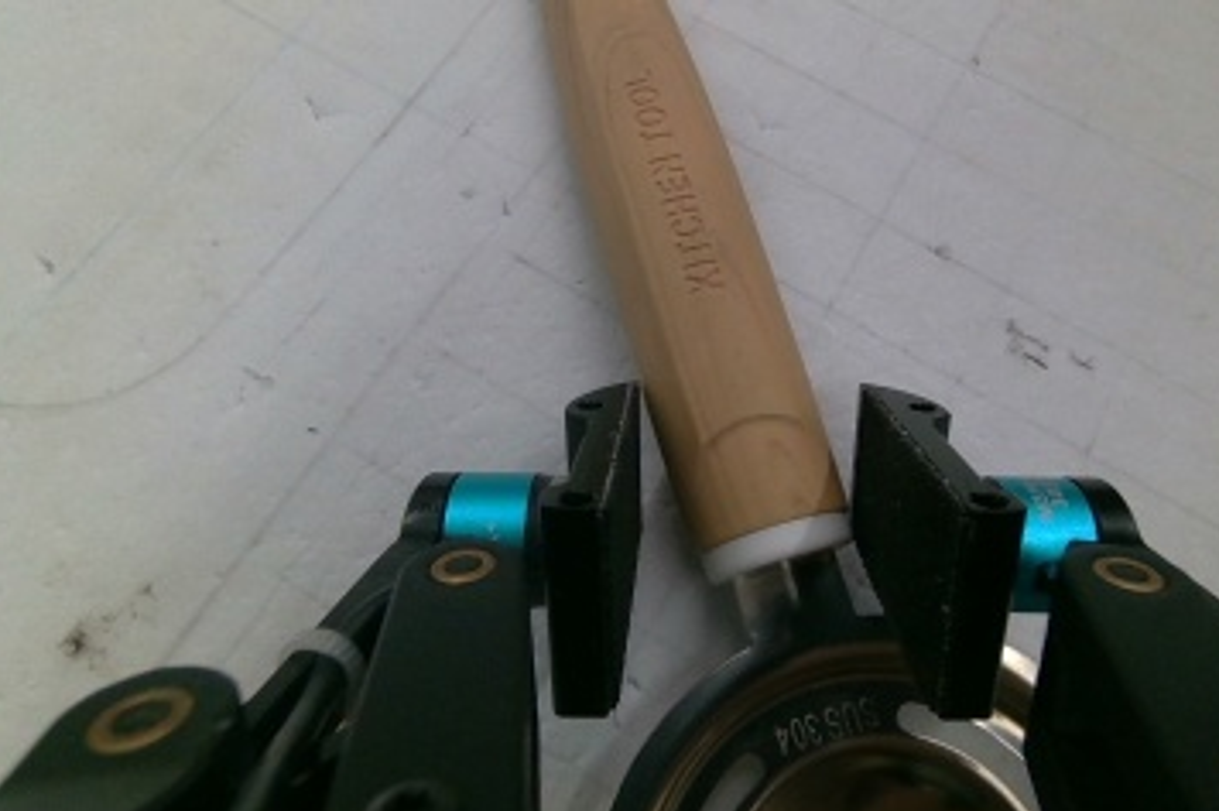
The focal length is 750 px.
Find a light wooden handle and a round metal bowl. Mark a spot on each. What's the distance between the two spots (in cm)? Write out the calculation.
Light wooden handle: pixel (707, 292), depth: about 9.1 cm
Round metal bowl: pixel (809, 761), depth: about 8.2 cm
Offset across the image: about 5.4 cm
Depth offset = 9.1 - 8.2 = 0.9 cm
Total distance = sqrt(offset across the image^2 + depth offset^2) = sqrt(5.4^2 + 0.9^2) = 5.5 cm
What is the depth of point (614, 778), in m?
0.100
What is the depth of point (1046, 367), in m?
0.122
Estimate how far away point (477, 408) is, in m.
0.112
